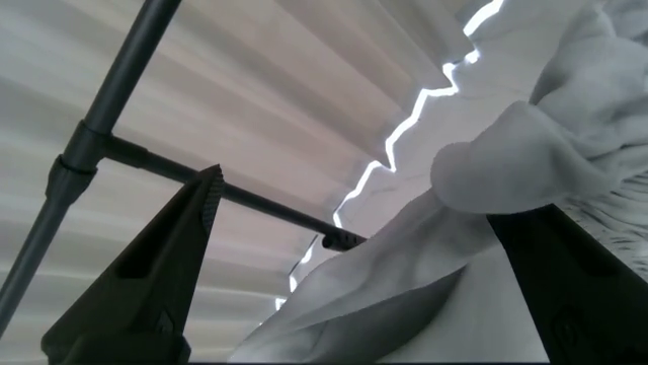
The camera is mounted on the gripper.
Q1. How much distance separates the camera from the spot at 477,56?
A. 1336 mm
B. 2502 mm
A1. A.

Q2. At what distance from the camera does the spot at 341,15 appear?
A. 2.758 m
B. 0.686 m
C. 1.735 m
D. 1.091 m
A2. D.

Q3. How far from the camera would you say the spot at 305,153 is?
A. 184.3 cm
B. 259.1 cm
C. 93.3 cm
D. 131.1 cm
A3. D.

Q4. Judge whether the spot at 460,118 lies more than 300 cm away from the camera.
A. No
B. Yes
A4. A.

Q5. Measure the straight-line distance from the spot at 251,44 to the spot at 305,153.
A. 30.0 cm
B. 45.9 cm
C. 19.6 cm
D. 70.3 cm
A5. B.

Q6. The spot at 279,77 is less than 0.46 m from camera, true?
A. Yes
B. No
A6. B.

